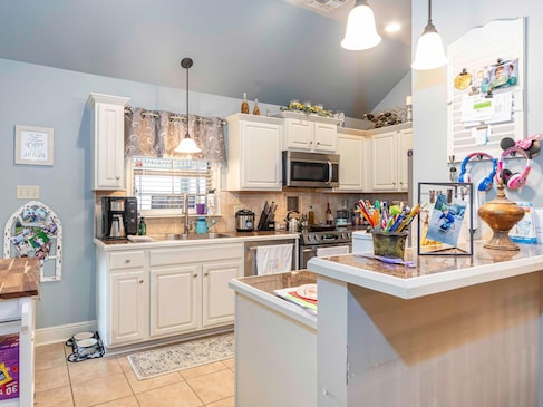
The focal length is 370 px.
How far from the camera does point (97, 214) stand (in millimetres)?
3340

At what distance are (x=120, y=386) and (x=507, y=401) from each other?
7.39 feet

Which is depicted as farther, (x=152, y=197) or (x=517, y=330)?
(x=152, y=197)

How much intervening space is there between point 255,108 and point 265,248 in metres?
1.51

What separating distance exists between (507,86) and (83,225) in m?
3.28

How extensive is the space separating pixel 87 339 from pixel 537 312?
10.4ft

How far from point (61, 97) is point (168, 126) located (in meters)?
0.97

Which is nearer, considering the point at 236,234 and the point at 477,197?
the point at 477,197

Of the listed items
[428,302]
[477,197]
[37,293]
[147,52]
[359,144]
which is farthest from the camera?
[359,144]

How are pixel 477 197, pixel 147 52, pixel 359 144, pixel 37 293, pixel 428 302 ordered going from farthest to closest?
pixel 359 144
pixel 147 52
pixel 477 197
pixel 37 293
pixel 428 302

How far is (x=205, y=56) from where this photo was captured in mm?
3520

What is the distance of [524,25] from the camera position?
160 centimetres

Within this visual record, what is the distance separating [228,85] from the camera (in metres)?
3.91

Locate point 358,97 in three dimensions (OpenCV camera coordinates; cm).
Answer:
(112, -137, 485)

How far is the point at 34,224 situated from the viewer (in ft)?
10.1

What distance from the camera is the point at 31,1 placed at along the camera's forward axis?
267cm

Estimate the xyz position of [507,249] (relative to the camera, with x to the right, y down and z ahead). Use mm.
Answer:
(801, 156, 1301)

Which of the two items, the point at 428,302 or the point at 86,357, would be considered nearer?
the point at 428,302

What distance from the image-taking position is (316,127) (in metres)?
4.22

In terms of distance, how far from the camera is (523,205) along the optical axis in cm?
154

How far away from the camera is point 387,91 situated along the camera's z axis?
4.91 meters

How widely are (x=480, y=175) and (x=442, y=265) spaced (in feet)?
3.11

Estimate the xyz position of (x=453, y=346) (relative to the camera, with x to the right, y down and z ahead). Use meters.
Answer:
(0.61, 0.48, 1.27)
